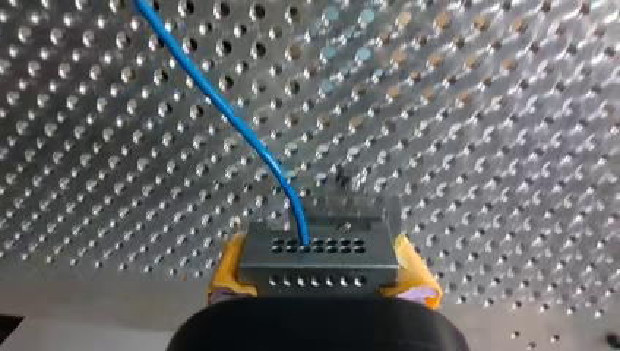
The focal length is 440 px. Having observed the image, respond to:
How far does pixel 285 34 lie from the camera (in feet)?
0.82

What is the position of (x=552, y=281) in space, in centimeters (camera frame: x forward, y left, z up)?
(31.5, -17.1, -6.7)

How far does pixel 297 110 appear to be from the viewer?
271 mm

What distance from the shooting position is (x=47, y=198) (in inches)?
12.64

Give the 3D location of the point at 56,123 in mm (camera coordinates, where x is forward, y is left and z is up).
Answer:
(291, 168, 42)

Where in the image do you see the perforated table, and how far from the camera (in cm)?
(474,146), 27.2 cm

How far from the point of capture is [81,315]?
14.90 inches

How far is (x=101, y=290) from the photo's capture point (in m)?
0.36

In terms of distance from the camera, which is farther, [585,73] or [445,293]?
[445,293]

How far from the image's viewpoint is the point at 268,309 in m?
0.08

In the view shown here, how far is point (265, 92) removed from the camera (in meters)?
0.27

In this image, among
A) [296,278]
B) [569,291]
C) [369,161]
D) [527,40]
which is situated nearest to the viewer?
[296,278]

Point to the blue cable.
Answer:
[220, 103]

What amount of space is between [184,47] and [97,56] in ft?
0.18

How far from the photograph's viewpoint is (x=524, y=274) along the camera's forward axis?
315 mm

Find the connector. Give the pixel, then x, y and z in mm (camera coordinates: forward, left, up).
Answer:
[319, 258], at (115, -2, -18)

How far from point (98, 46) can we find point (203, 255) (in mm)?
159

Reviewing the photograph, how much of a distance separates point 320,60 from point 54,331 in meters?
0.34

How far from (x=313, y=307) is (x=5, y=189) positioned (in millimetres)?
328

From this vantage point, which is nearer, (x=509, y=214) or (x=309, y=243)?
(x=309, y=243)
